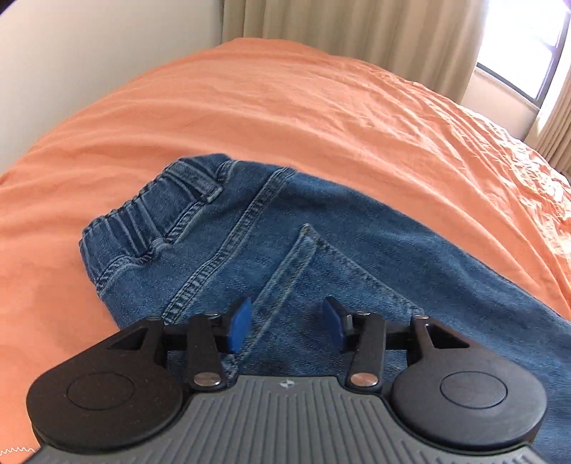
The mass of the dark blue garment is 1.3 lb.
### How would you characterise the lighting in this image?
The scene is brightly lit, with daylight appearing to enter from the window at the upper right.

### How far is the orange bed cover at (286, 107) from where the picture was taken in inches?
I'd say 13.9 inches.

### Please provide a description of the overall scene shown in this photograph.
A dark blue denim garment with visible stitched seams lies partly folded on a bed with an orange cover. Two black gripper fingers with blue tips extend into view from the bottom edge. Pale curtains and part of a window appear in the background.

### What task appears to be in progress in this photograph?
The gripper appears to be handling or folding a garment laid out on the bed.

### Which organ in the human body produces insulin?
Insulin is produced by the pancreas.

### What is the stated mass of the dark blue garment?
The stated mass of the dark blue garment is 1.3 lb.

